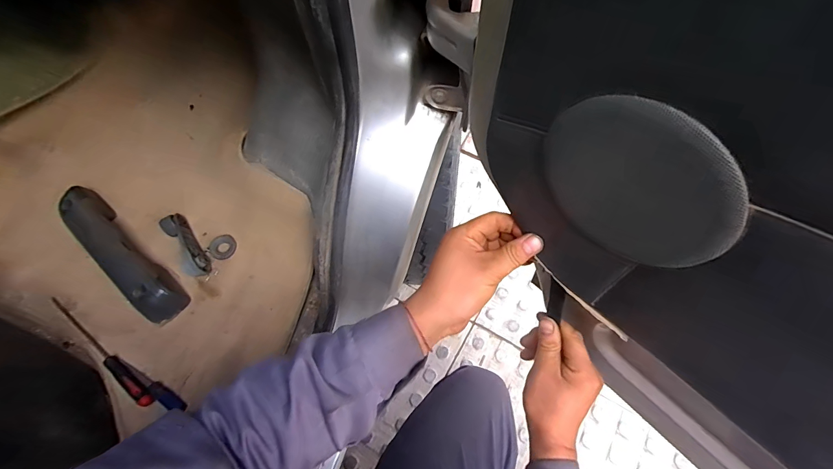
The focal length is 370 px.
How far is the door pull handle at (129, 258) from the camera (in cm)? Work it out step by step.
Endpoints: (65, 192), (176, 316)
Physical span ≈ 24.4 cm
Span in the image = √((176 − 65)² + (316 − 192)²) = 166 px
Distance from the camera = focal length × physical span ÷ span in the image = 370 × 24.4 ÷ 166 = 54.4 cm
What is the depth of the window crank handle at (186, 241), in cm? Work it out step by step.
Endpoints: (169, 214), (206, 275)
Physical span ≈ 10.5 cm
Span in the image = √((206 − 169)² + (275 − 214)²) = 71 px
Distance from the camera = focal length × physical span ÷ span in the image = 370 × 10.5 ÷ 71 = 54.7 cm
